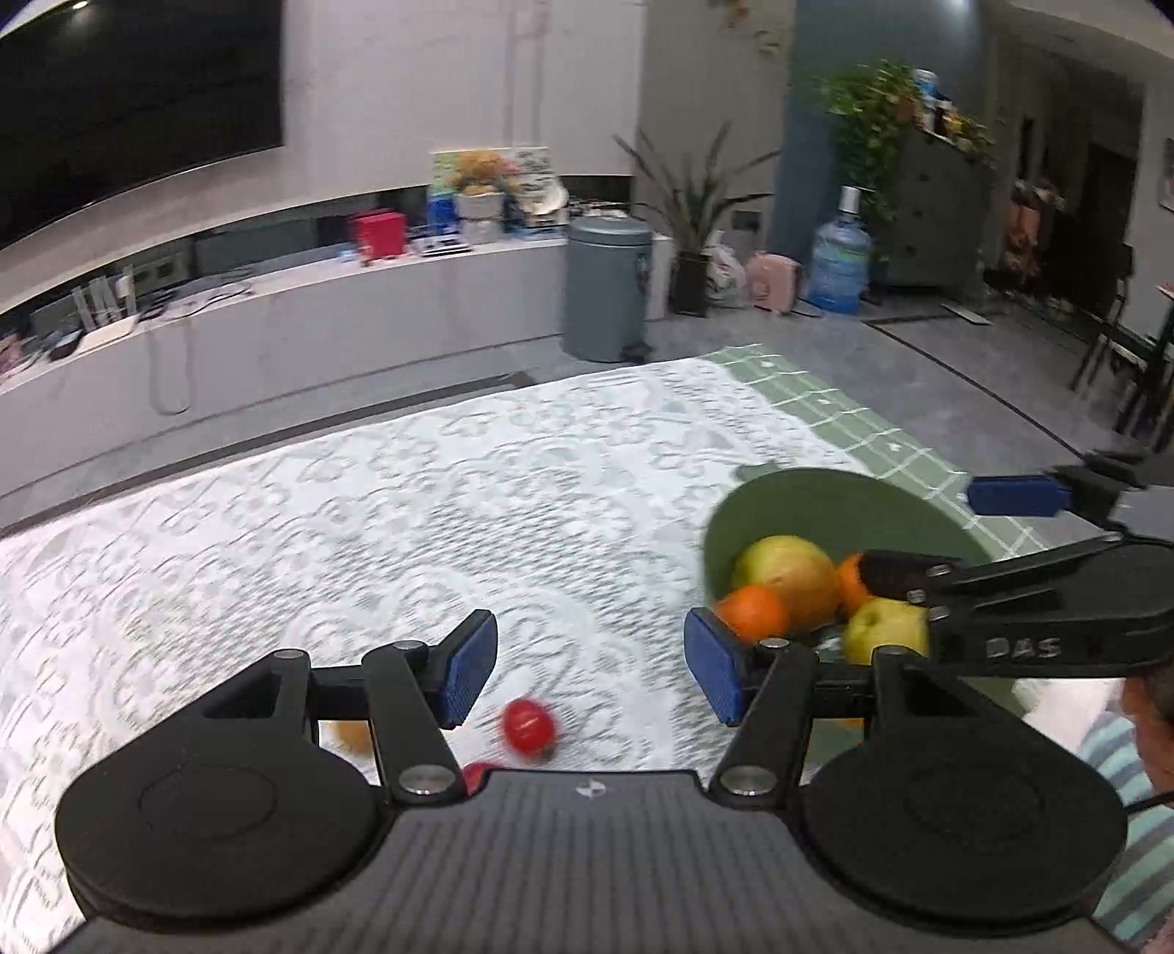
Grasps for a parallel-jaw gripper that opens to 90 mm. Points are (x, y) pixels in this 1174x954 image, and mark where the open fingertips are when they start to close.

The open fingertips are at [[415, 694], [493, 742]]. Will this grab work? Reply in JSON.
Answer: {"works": false, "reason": "finger_hits_object"}

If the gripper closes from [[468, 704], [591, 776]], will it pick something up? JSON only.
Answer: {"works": true}

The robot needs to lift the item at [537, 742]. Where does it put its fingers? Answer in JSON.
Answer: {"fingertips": [[481, 741], [576, 734]]}

